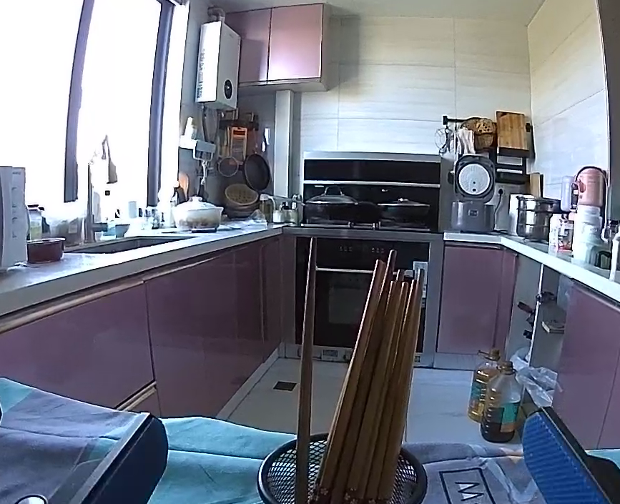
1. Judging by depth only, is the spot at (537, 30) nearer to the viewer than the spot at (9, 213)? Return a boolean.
False
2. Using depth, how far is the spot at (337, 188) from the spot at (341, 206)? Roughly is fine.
Roughly 0.2 m
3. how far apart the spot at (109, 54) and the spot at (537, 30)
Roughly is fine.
Roughly 2.6 m
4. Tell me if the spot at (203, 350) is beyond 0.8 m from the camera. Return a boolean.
True
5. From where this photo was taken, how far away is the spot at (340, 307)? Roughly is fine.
Roughly 2.5 m
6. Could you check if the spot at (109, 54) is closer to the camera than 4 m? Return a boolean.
True
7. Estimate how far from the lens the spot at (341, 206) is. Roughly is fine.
Roughly 2.6 m
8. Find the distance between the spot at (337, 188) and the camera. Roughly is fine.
Roughly 2.8 m
